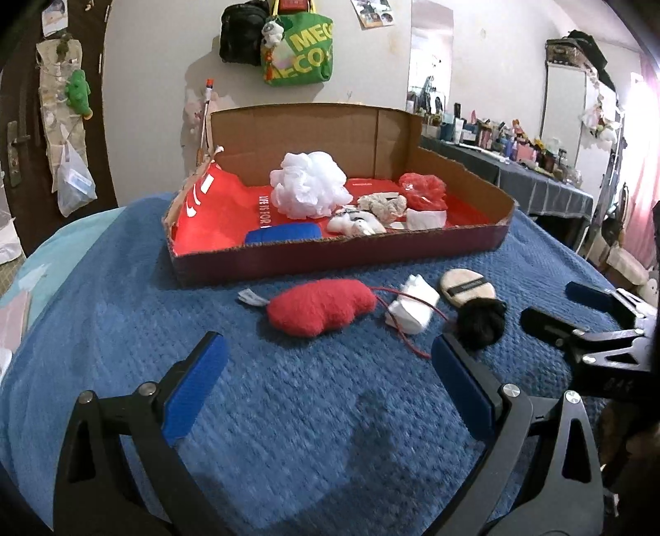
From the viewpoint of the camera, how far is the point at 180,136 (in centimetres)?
105.1

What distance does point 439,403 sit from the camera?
125 mm

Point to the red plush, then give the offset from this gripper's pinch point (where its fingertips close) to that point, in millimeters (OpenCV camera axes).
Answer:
(319,307), offset (-4, -7, 29)

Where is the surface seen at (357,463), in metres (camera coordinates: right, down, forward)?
(0.015, 0.100, 0.098)

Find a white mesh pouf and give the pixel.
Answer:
(307,190)

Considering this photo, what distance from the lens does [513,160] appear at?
3.755 feet

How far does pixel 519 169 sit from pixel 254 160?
44.92 inches

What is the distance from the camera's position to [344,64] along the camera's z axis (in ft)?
3.288

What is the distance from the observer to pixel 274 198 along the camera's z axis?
10.60 inches

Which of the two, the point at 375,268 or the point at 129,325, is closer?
the point at 129,325

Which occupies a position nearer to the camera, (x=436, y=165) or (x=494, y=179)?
(x=436, y=165)

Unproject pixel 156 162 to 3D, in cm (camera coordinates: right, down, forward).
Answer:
(-93.9, -55.8, 109.2)

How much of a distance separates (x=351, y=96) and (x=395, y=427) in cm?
138.3

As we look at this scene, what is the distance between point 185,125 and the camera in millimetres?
1017

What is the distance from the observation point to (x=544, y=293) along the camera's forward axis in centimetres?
20.4

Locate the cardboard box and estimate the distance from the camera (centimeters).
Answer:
(342, 251), 20.6 centimeters

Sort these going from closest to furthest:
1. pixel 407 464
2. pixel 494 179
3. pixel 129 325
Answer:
pixel 407 464, pixel 129 325, pixel 494 179

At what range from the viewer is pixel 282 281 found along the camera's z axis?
211 millimetres

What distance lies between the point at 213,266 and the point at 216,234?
0.067m

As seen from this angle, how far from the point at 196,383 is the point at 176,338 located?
9.7 cm

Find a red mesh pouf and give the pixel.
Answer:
(425, 190)
